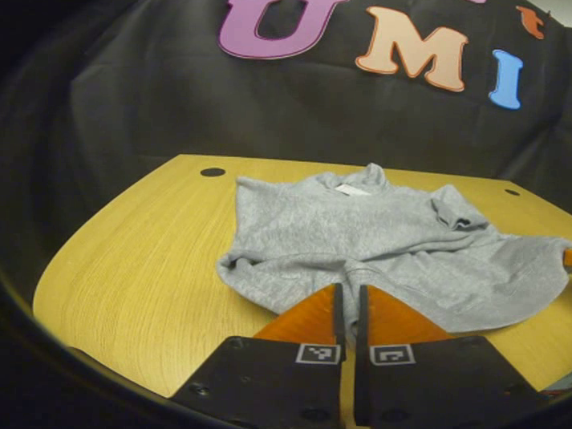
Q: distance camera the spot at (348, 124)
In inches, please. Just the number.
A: 24.6
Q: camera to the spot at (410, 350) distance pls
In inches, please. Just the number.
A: 2.6
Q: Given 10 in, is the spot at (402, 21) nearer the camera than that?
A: No.
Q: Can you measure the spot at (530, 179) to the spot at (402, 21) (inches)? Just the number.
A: 28.7
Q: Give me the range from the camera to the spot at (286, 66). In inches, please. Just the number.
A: 21.8
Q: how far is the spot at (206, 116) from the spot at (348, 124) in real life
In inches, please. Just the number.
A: 15.3
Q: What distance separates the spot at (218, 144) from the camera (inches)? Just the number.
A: 26.4
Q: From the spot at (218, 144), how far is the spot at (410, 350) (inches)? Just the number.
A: 27.4
